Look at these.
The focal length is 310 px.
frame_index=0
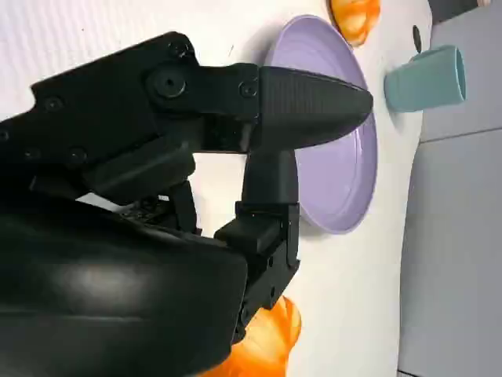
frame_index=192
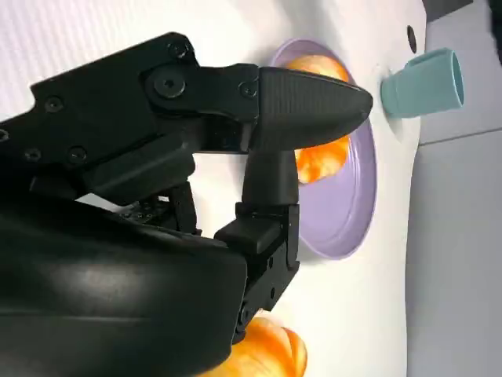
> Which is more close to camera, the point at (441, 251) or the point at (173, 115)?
Pretty sure it's the point at (173, 115).
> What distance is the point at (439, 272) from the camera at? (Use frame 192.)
Maybe 47.7 cm.
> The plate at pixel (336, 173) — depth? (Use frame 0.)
Estimated at 34.3 cm.
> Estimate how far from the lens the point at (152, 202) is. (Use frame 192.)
Somewhere near 13.1 cm.
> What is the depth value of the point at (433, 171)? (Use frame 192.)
Close to 56.2 cm.
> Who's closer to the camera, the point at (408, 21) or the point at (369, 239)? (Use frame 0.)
The point at (369, 239) is closer.
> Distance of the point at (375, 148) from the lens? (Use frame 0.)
It's roughly 37.3 cm from the lens.
